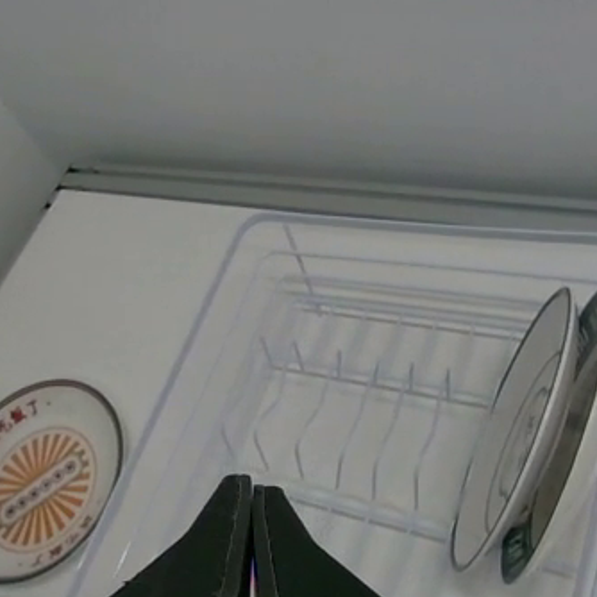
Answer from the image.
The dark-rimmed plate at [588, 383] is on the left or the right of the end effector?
Right, judging by the image.
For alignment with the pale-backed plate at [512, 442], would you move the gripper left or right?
For the pale-backed plate at [512, 442], it's right.
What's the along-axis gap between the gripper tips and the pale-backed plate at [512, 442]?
181 millimetres more.
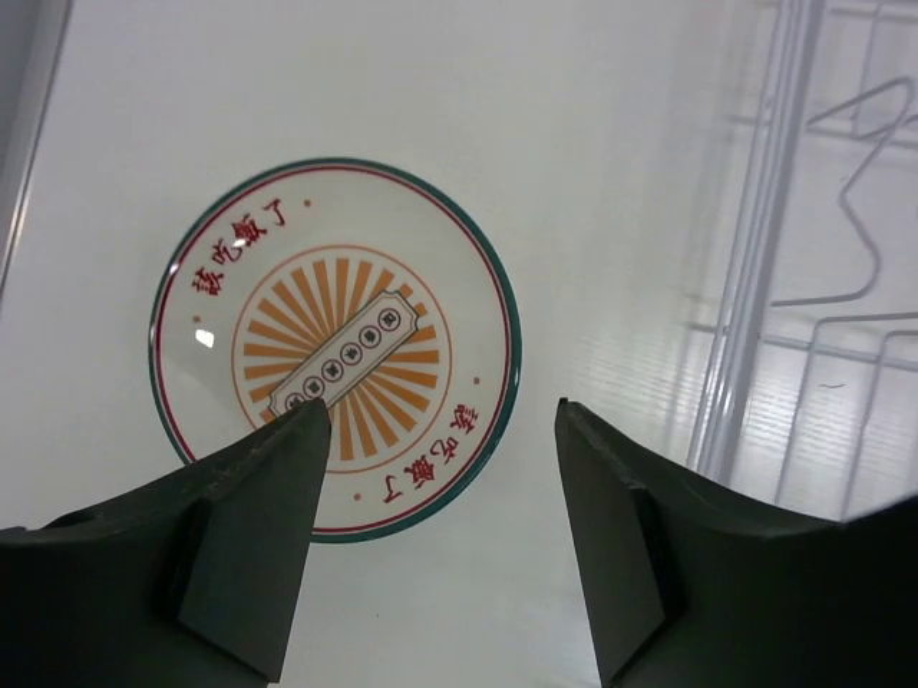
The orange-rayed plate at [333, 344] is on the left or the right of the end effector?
Left, judging by the image.
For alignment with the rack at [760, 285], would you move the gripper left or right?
For the rack at [760, 285], it's right.
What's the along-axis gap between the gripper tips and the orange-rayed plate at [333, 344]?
117 millimetres more.
